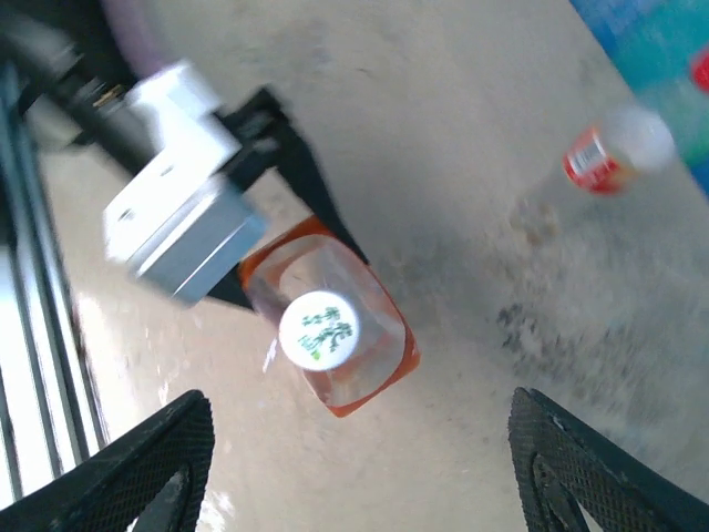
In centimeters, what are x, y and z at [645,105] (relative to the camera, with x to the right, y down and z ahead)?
(20.8, -11.3, 30.7)

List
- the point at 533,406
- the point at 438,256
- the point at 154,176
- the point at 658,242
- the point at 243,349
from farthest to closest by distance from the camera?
1. the point at 658,242
2. the point at 438,256
3. the point at 243,349
4. the point at 154,176
5. the point at 533,406

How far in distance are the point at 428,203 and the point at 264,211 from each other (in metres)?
0.176

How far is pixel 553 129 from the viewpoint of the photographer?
20.99 inches

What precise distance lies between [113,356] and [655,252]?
1.901 ft

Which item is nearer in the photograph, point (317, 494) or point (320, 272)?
point (320, 272)

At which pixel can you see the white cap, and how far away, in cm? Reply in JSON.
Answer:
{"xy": [318, 330], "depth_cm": 15.7}

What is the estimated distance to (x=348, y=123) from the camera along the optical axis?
497mm

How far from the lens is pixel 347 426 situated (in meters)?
0.391

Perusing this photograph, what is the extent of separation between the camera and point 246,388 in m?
0.391

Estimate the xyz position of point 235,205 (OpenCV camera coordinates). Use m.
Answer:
(-0.038, -0.018, 0.138)

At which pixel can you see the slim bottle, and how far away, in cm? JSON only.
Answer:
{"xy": [603, 154], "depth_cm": 33.2}

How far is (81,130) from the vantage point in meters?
0.193

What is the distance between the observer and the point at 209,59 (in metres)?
0.502

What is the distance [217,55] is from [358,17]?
7.33 inches

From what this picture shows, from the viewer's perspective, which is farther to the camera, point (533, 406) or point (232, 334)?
point (232, 334)

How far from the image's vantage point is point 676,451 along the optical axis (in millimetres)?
422

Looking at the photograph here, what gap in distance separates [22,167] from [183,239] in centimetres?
42.2

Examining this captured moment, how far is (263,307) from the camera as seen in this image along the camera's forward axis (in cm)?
21.8
